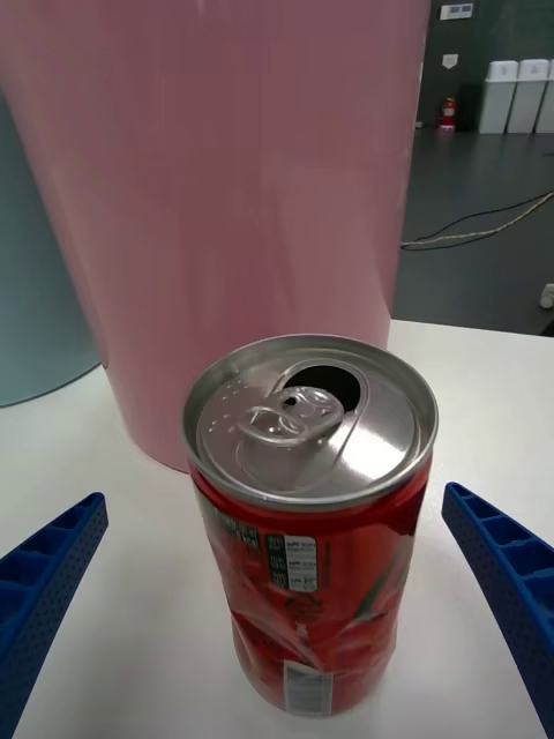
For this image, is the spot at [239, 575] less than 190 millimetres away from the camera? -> yep
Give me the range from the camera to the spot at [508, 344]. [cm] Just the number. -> 28.9
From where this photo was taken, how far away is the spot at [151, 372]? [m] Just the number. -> 0.181
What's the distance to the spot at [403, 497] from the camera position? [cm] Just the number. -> 8.1
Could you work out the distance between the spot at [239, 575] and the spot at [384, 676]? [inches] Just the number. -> 3.3
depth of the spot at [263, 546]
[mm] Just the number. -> 82
